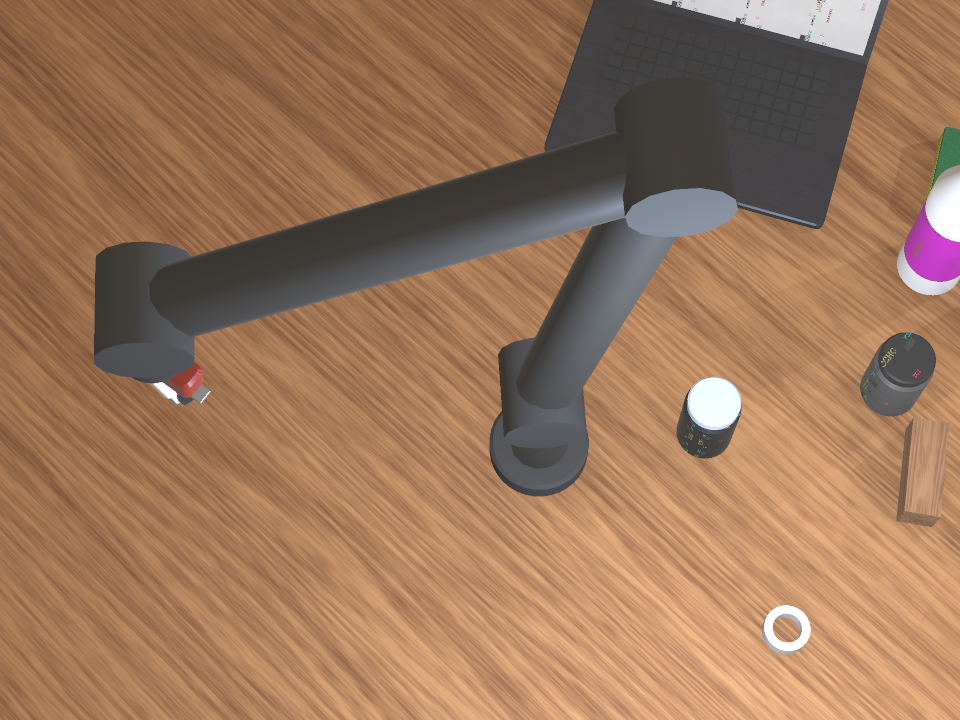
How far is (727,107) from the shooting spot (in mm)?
2131

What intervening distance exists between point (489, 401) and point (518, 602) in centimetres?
23.7

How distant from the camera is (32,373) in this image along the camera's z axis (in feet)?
6.675

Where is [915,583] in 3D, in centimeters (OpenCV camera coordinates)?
(48.0, 24.6, 193.5)

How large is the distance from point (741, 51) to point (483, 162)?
13.73 inches

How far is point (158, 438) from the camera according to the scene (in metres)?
2.005

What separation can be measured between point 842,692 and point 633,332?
0.469m

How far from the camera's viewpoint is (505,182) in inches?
53.19

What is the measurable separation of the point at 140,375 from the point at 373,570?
511 mm

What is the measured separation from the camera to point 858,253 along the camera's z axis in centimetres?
207.5

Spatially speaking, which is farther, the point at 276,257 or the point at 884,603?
the point at 884,603

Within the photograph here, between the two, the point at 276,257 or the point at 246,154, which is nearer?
the point at 276,257

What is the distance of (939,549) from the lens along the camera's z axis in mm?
1948

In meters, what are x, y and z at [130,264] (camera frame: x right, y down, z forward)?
(-0.294, -0.080, 1.475)

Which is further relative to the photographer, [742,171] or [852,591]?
[742,171]

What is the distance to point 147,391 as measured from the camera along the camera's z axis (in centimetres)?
202.5

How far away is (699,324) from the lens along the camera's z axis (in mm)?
2046

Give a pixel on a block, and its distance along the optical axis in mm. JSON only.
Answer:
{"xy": [923, 472], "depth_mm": 1935}
